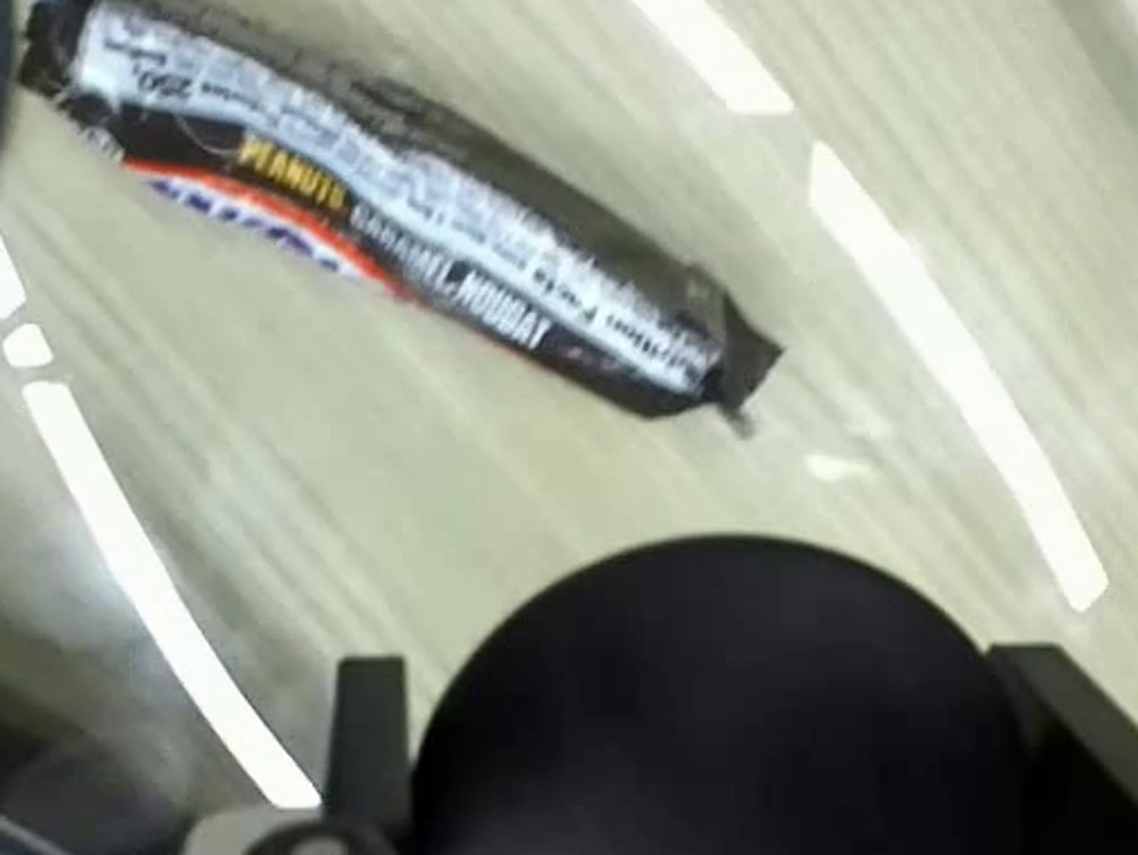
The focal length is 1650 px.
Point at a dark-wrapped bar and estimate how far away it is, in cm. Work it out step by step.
Location: (408, 201)
Endpoints: (26, 20), (770, 367)
Size in pixels = √((770 − 26)² + (367 − 20)²) = 821 px
True size ≈ 13.7 cm
Depth = focal length × true size / size in pixels = 1650 × 13.7 / 821 = 27.5 cm
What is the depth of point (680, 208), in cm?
29.2
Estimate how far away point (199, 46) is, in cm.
25.8
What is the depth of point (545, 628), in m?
0.148
